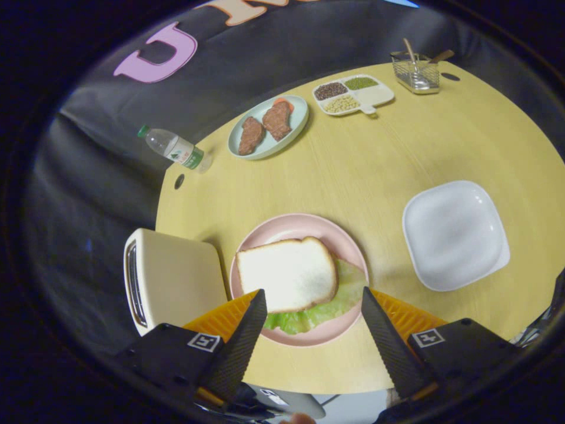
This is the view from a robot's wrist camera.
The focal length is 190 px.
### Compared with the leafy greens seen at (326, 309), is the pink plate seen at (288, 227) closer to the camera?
Nope.

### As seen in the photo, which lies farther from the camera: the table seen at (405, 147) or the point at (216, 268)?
Farther: the point at (216, 268)

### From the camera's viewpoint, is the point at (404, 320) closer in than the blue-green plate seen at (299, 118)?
Yep.

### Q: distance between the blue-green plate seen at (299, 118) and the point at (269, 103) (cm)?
Around 13.9 cm.

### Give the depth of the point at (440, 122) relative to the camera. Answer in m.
0.219 m from the camera.

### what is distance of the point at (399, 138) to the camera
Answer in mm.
I'd say 253 mm.

